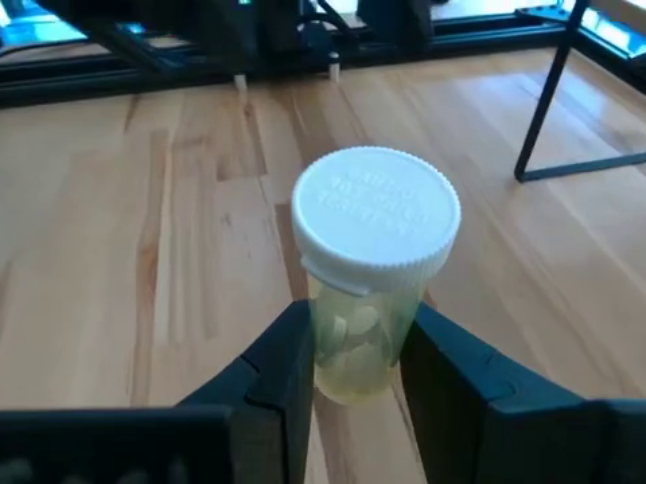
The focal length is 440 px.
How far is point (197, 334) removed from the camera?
0.261 m

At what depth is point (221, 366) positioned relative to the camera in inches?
9.72

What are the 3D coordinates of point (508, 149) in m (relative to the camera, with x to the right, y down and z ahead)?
(0.164, -0.082, 0.389)

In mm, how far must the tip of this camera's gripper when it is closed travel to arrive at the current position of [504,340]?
180

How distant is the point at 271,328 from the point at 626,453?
0.201ft

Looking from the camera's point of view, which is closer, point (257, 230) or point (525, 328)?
point (525, 328)

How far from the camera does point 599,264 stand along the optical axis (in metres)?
0.296

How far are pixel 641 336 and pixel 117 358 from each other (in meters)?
0.307

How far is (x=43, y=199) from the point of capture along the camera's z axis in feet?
1.143

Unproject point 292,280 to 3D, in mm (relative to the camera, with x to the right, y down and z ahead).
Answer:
(-20, 25, 290)

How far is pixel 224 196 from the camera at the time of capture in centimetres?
34.9

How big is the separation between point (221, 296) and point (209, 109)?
242mm

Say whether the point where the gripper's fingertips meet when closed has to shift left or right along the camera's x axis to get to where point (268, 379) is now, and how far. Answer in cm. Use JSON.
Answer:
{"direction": "left", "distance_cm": 1.7}

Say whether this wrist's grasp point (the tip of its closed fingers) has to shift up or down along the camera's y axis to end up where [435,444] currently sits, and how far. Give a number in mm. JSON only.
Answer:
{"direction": "down", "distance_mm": 18}

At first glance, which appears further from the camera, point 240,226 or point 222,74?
point 222,74

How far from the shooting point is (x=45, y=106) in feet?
1.481

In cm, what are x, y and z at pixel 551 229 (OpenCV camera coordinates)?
(16.6, -0.9, 31.9)

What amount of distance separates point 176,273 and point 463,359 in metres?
0.253

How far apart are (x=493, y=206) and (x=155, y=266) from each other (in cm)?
25.3

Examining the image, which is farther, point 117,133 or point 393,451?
point 117,133

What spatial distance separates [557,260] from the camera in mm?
299

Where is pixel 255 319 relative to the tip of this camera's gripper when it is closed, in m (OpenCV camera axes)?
(-0.051, 0.029, 0.160)

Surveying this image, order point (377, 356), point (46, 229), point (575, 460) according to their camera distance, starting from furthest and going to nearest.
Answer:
point (46, 229) > point (377, 356) > point (575, 460)

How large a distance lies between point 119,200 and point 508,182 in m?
0.315

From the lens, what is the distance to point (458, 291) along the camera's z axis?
0.926 ft

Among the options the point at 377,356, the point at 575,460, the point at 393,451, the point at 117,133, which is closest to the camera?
the point at 575,460

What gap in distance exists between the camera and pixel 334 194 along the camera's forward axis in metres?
0.072
